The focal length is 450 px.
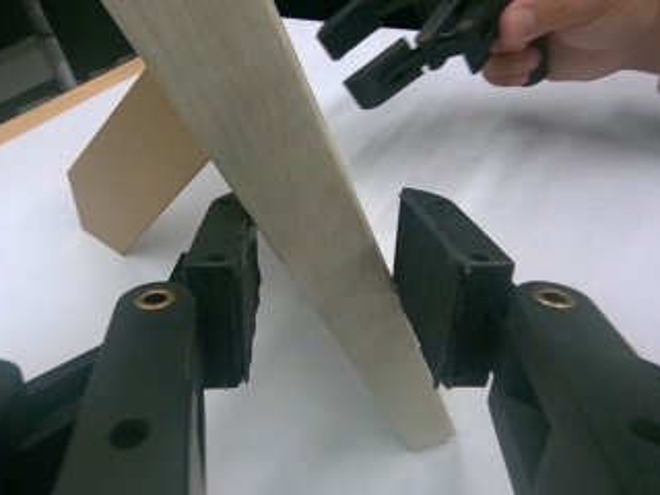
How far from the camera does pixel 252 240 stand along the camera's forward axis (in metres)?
0.095

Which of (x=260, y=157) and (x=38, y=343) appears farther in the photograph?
(x=38, y=343)

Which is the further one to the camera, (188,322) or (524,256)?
(524,256)

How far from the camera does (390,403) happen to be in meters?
0.150

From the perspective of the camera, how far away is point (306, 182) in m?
0.093

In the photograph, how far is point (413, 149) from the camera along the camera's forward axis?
13.43 inches

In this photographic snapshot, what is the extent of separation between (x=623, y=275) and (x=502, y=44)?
13.9 cm

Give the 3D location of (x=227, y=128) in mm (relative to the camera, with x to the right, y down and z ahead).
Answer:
(-19, -23, 84)

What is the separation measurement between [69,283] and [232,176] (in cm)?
21.3

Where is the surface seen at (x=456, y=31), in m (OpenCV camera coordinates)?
(0.066, -0.113, 0.239)

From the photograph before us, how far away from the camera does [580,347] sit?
65 millimetres

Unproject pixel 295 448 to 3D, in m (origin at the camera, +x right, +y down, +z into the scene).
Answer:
(-0.014, 0.080, 0.178)

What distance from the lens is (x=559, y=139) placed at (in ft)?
1.115

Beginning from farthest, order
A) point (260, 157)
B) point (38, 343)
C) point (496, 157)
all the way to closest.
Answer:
point (496, 157), point (38, 343), point (260, 157)

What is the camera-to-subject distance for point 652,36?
26.8 cm

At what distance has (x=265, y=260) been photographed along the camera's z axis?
0.846ft

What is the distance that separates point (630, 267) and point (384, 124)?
0.674ft

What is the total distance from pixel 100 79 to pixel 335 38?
14.25 inches

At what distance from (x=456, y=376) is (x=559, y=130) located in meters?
0.323

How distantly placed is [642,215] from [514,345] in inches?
9.82

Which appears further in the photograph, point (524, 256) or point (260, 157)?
point (524, 256)

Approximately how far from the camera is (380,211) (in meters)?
0.287

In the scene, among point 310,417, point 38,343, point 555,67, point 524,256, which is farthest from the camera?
point 555,67
